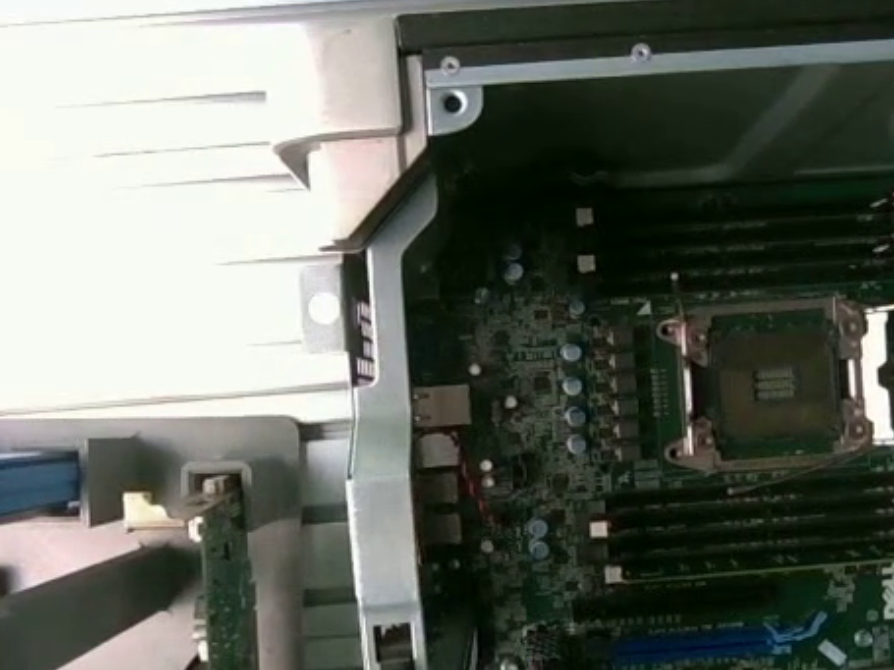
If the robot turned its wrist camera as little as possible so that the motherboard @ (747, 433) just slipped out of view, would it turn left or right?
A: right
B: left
B
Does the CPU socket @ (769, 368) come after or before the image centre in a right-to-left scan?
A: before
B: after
A
